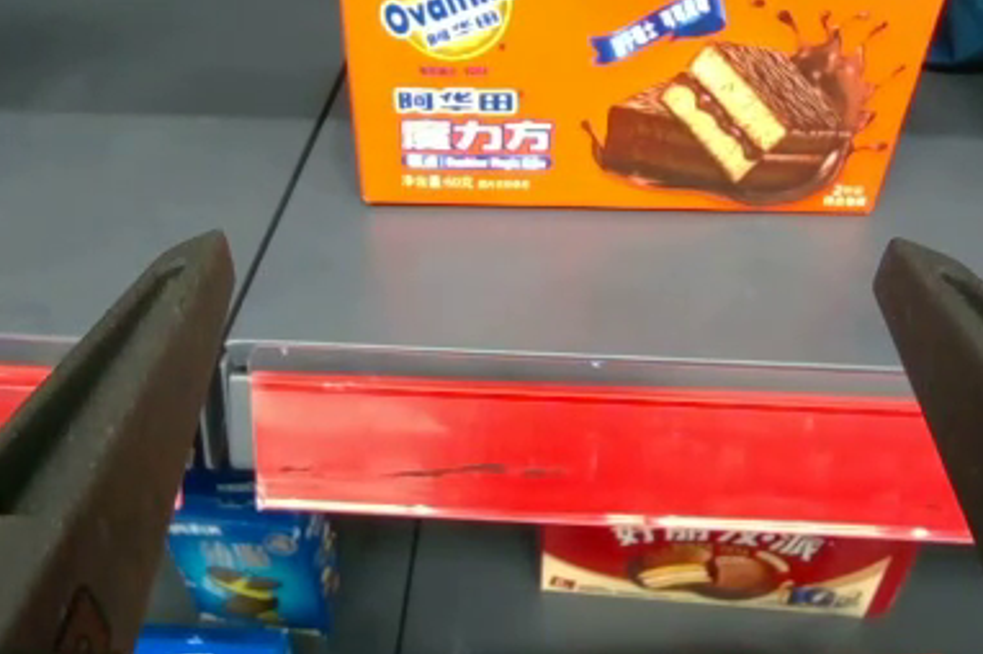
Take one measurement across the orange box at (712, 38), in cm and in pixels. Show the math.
Real span ≈ 18.2 cm
Opposite edges: (345, 30), (927, 43)
Span in pixels = √((927 - 345)² + (43 - 30)²) = 582 px
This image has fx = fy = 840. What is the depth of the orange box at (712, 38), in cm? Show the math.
Distance from the camera = focal length · real span / span in pixels = 840 · 18.2 / 582 = 26.3 cm
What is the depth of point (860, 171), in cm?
29.8
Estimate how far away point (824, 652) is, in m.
0.61
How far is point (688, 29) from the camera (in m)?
0.26
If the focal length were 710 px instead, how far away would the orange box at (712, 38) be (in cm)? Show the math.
Distance from the camera = focal length · real span / span in pixels = 710 · 18.2 / 582 = 22.2 cm
